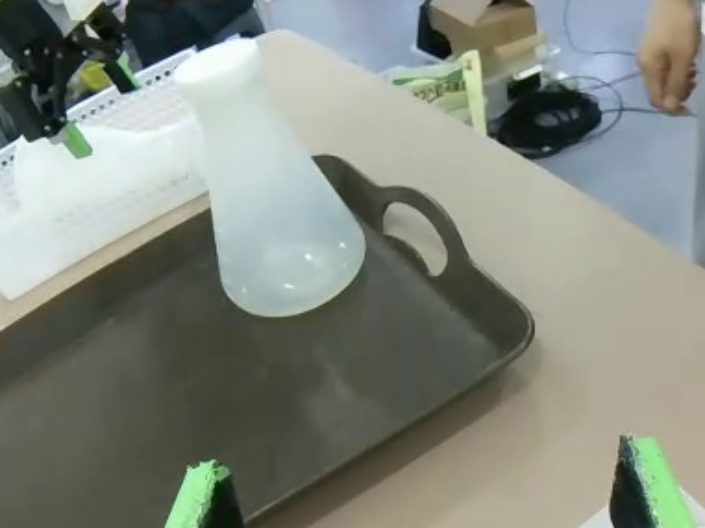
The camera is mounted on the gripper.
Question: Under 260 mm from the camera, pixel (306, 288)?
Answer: No

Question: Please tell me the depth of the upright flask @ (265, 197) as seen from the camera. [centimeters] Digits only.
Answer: 41

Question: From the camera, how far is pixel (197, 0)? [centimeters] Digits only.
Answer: 248

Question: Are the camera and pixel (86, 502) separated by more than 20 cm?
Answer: Yes

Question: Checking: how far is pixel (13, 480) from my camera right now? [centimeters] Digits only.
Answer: 41

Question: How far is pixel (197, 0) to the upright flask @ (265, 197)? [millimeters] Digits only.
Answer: 2373

